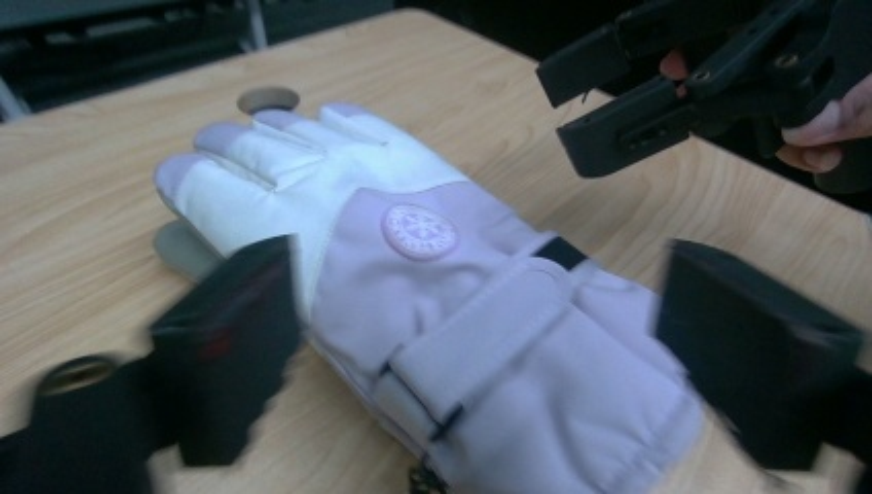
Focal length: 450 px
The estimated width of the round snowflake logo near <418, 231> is 3 centimetres.
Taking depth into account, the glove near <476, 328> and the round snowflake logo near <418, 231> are 4 centimetres apart.
